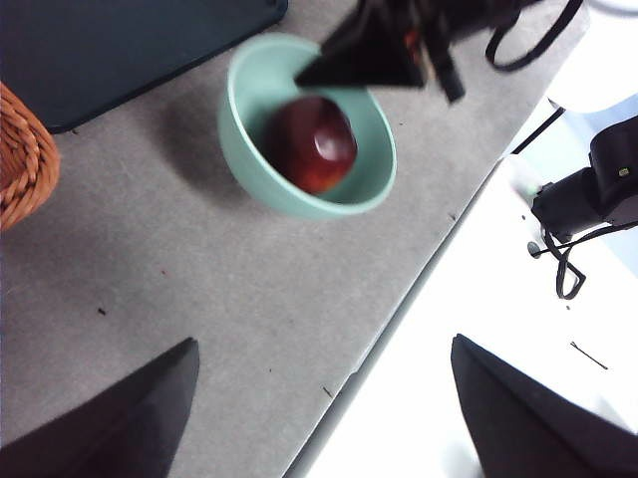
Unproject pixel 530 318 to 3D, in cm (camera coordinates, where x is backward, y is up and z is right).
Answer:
(-45.0, -7.8, 20.2)

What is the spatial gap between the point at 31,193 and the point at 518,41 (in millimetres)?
631

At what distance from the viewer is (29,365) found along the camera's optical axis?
0.813ft

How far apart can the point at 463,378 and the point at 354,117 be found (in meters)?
0.259

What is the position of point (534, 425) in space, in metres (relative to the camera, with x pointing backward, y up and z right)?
(-0.080, -0.033, 0.037)

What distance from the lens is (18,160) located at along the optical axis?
0.228 meters

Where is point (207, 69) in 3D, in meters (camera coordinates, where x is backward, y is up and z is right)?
(-0.369, 0.139, -0.096)

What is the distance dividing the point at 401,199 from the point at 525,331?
6.96 inches

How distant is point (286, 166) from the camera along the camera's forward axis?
0.973 feet

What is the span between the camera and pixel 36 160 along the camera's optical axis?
0.743 feet

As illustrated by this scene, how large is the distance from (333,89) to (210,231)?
134mm

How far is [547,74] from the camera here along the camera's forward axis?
0.638 metres

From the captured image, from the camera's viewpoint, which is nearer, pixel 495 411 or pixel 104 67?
pixel 495 411

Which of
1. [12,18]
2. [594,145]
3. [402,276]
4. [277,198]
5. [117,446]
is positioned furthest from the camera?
[594,145]

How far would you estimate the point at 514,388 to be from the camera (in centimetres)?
9.0

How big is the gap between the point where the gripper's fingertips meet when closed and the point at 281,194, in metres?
0.158

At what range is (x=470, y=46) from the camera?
56.6 centimetres

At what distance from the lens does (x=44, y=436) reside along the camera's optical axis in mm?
76

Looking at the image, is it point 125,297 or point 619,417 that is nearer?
point 125,297

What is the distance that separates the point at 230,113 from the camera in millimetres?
256

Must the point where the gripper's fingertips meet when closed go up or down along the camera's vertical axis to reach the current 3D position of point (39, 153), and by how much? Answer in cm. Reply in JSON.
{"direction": "up", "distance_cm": 7.3}

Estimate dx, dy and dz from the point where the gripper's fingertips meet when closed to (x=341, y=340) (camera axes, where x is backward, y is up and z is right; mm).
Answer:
(-220, -47, 10)

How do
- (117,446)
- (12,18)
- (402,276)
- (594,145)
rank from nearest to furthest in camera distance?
1. (117,446)
2. (12,18)
3. (402,276)
4. (594,145)

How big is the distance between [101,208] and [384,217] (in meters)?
0.226

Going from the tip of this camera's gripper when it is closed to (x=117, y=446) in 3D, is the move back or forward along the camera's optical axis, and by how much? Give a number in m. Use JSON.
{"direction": "back", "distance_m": 0.040}

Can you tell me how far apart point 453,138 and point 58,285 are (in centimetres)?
39.1

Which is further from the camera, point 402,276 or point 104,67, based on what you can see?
point 402,276
